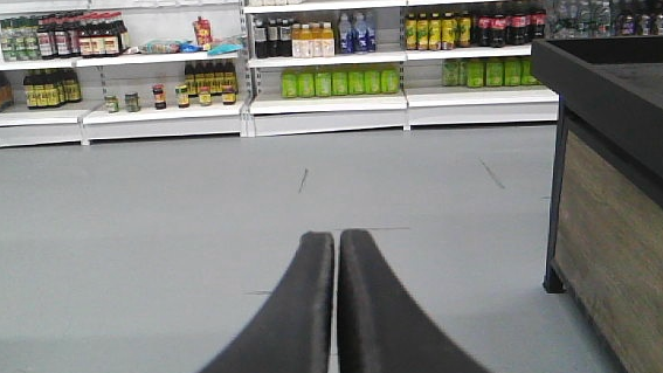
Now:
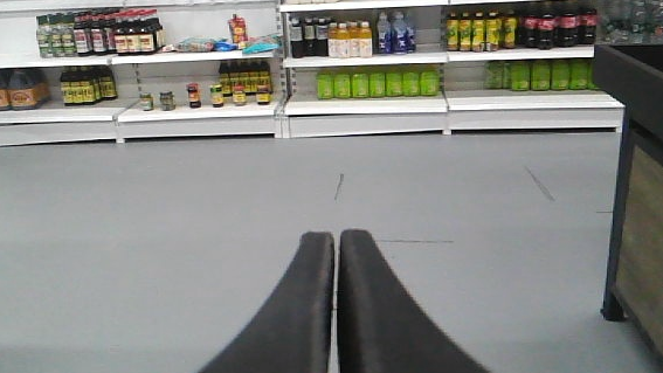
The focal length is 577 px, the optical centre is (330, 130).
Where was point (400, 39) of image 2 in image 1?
[361, 39]
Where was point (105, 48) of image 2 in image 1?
[70, 51]
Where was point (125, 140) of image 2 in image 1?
[90, 142]
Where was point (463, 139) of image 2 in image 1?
[422, 134]
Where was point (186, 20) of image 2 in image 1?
[151, 22]
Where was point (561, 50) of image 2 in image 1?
[513, 48]
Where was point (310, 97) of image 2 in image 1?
[275, 97]
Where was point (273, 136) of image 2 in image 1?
[238, 135]
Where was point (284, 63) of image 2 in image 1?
[249, 64]
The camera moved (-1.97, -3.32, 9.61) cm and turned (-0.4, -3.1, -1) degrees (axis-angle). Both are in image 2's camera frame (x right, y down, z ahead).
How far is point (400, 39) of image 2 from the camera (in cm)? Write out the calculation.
Same point in image 1: (361, 39)
Lens distortion: small
Corrected for the turn = (361, 39) rotated by (0.4, 3.1, 1) degrees = (394, 35)
Shift in x = 394 − 400 = -6 px, too small to triangulate
Depth ≈ 307.2 cm
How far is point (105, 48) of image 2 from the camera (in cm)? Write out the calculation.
Same point in image 1: (70, 51)
Lens distortion: small
Corrected for the turn = (70, 51) rotated by (0.4, 3.1, 1) degrees = (108, 45)
Shift in x = 108 − 105 = 3 px, too small to triangulate
Depth ≈ 322.5 cm
